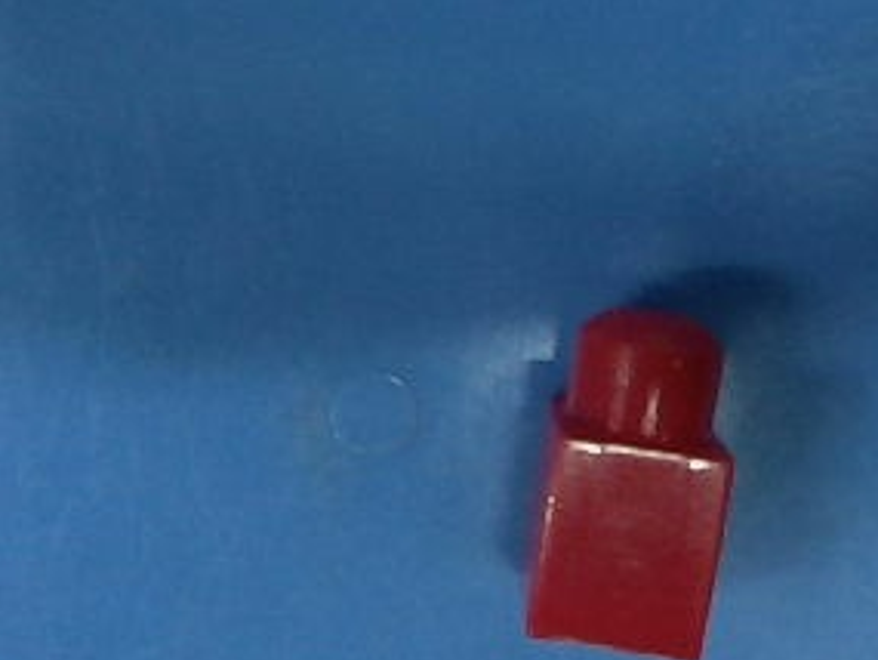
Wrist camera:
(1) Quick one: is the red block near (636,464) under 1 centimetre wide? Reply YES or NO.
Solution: NO.
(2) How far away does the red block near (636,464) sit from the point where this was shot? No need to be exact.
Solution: Roughly 0.24 metres.
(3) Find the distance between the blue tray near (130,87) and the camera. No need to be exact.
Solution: Roughly 0.26 metres.
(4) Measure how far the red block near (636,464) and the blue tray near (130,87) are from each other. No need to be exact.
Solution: Roughly 0.12 metres.
